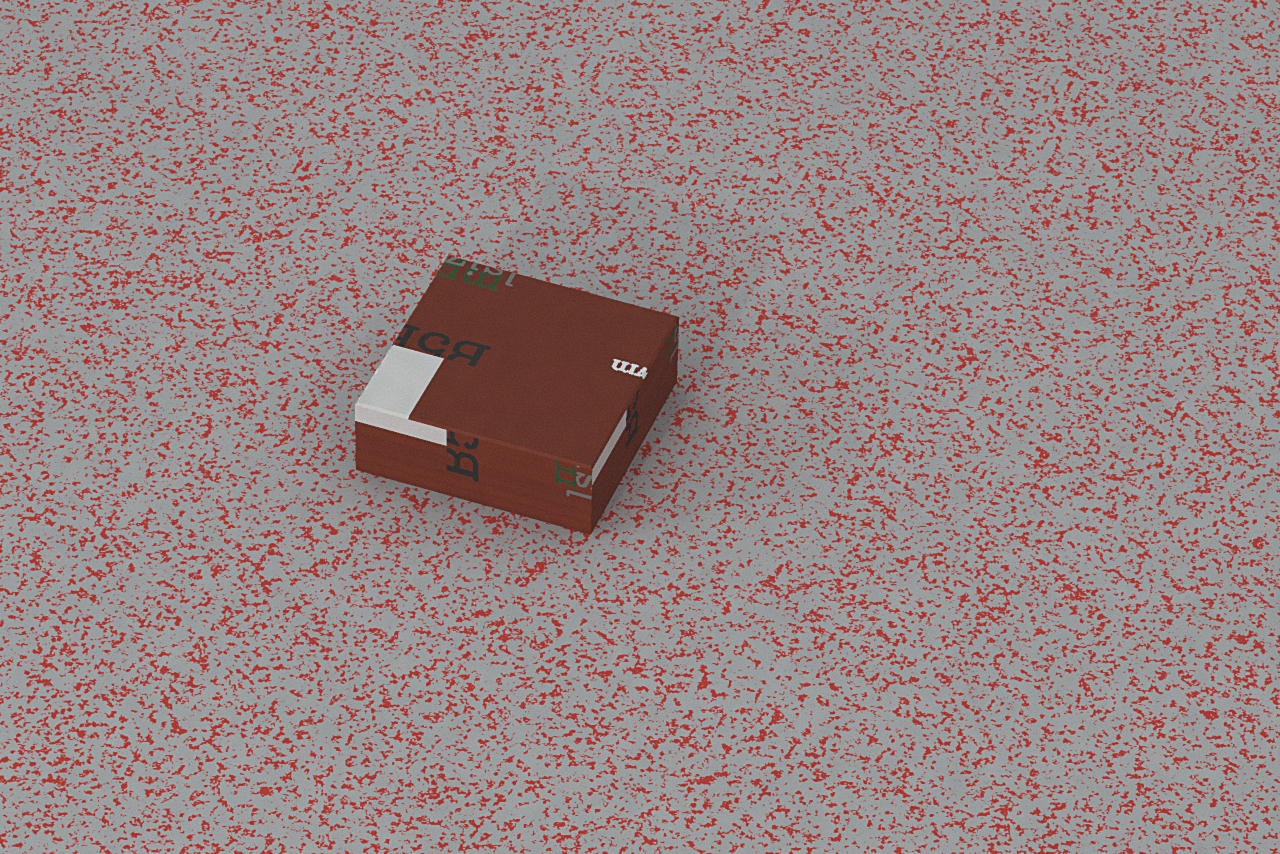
- Please tell me the depth of the box at <517, 394> as seen from the camera. A rough figure will do.
- Roughly 1.7 m.
- What's the camera's distance to point <450, 381>? A rough figure will do.
- I'd say 1.7 m.
- Say the depth of point <820, 677>. A rough figure will do.
- Point <820, 677> sits about 1.7 m away.
- distance camera point <388, 789>
A rough figure will do.
- I'd say 1.6 m.
